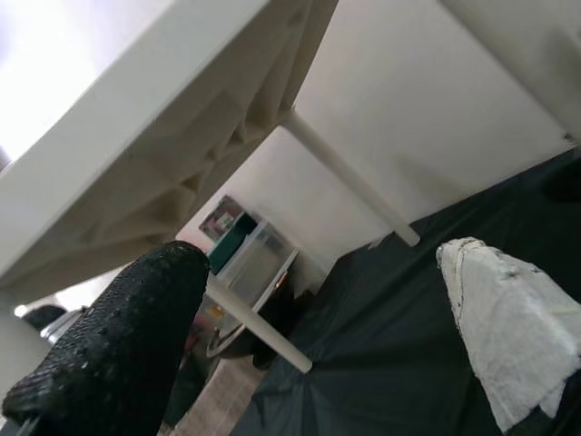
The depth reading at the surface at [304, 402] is 63.6 cm.
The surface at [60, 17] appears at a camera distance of 87.6 cm.
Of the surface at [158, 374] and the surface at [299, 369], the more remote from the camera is the surface at [299, 369].
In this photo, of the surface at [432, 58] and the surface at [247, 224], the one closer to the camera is the surface at [432, 58].
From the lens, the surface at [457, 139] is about 66.2 cm away.
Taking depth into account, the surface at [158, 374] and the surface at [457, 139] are 69.3 cm apart.
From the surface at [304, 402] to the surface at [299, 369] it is 7.4 cm.
